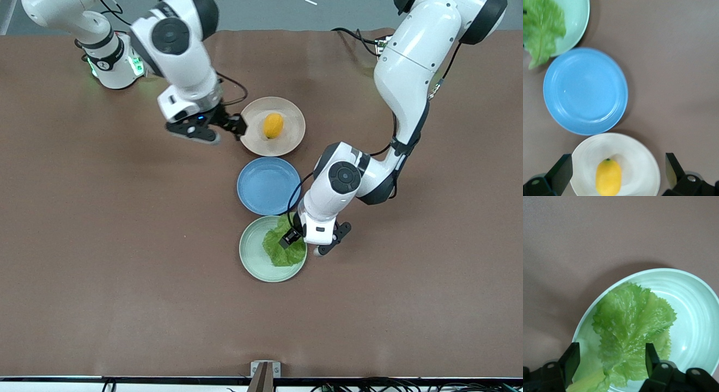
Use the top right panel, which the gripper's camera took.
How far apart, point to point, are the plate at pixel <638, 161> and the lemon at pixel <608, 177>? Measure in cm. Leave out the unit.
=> 8.2
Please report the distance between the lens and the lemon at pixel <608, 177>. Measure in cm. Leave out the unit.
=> 34.7
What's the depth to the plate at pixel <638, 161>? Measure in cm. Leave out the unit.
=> 38.3
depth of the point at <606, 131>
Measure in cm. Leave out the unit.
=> 36.6
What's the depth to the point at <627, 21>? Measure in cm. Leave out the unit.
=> 34.2
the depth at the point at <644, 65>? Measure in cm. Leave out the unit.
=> 35.3
